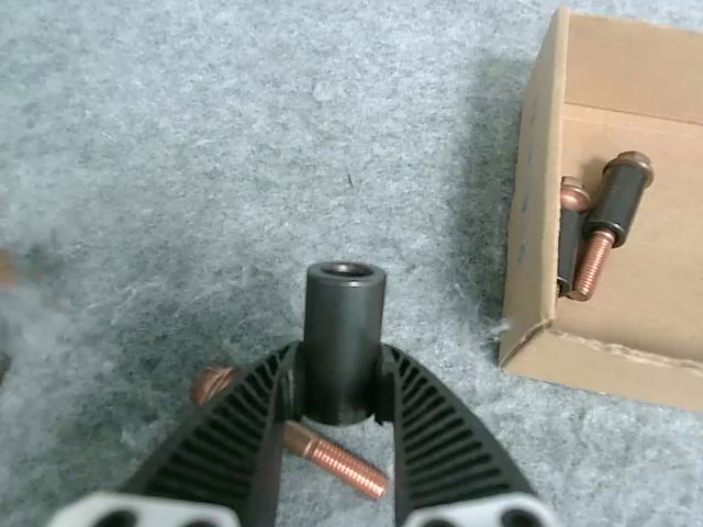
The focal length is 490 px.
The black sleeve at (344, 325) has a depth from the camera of 10.5 cm.
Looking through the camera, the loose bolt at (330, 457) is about 16.3 cm away.
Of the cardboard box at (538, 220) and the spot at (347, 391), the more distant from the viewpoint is the cardboard box at (538, 220).
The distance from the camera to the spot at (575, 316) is 19.5 cm.
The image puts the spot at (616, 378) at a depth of 16.3 cm.
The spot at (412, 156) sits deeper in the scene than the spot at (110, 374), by 5.2 cm.
